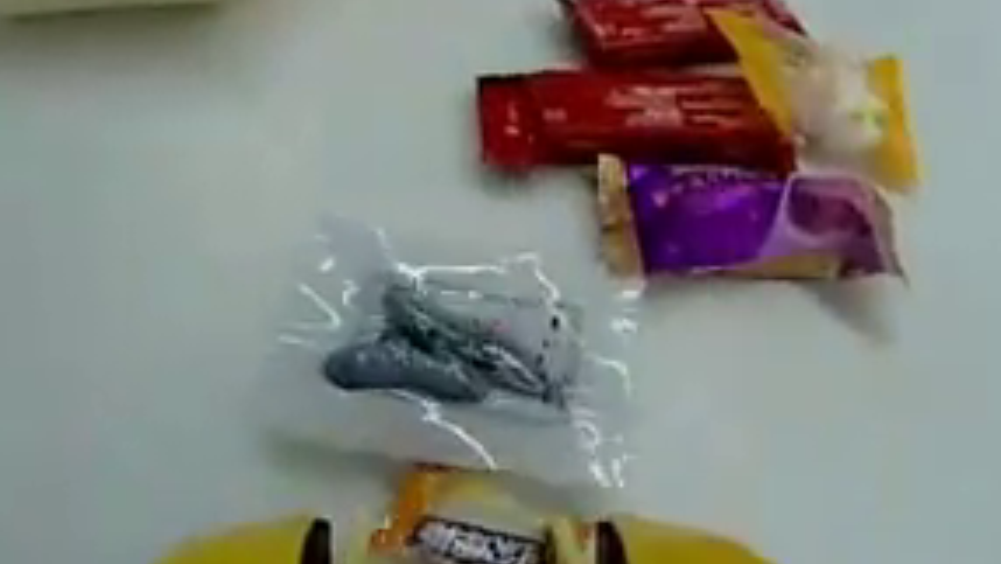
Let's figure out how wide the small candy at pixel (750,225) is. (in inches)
I'd put it at 1.0 in.
